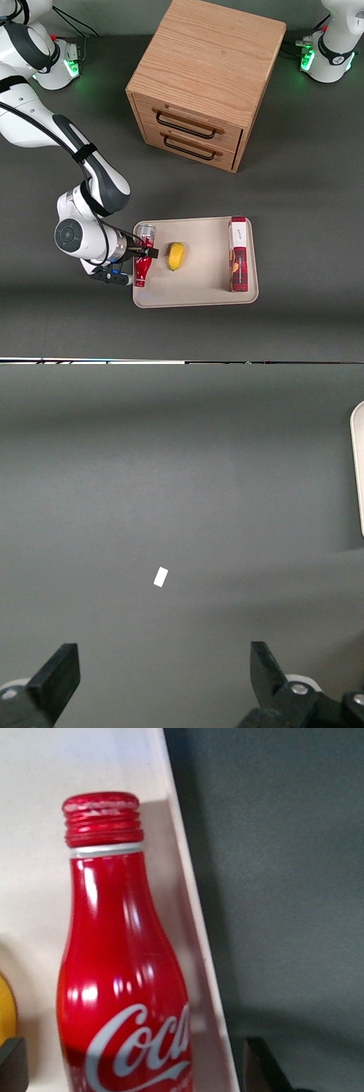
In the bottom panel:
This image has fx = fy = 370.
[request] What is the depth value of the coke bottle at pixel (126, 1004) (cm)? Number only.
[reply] 12.4
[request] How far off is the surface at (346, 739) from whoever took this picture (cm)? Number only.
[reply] 14.1
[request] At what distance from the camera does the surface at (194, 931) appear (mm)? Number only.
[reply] 164
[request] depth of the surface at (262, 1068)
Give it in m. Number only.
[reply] 0.114
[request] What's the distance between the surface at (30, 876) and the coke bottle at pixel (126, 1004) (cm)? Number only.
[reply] 9.1
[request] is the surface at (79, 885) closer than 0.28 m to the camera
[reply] Yes.
